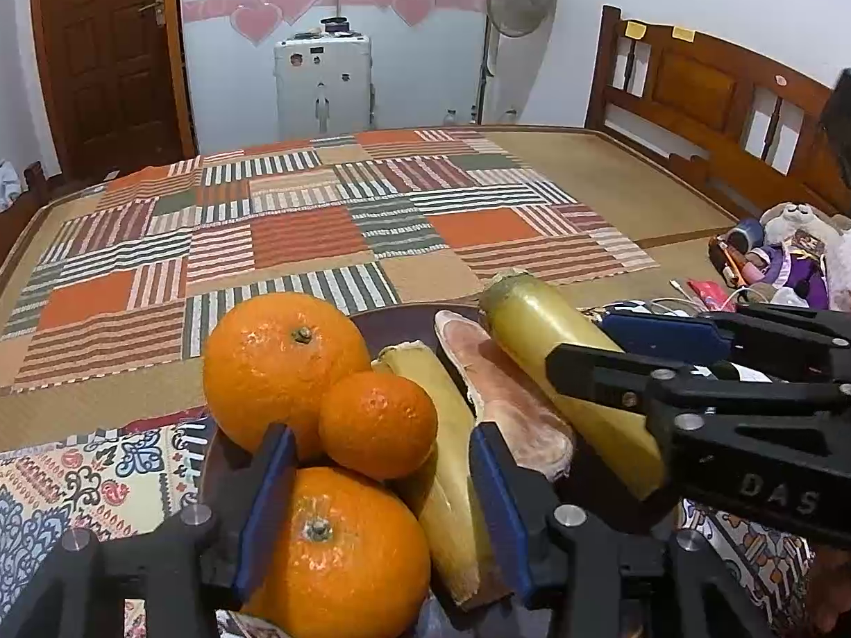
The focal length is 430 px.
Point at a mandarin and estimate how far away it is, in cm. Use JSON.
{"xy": [277, 351], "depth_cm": 14.2}
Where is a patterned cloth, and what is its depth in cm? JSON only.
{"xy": [370, 220], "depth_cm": 73.5}
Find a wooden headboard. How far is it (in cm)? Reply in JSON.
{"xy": [702, 85], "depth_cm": 87.3}
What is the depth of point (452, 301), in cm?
56.6
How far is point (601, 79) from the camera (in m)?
1.252
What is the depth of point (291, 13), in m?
1.460
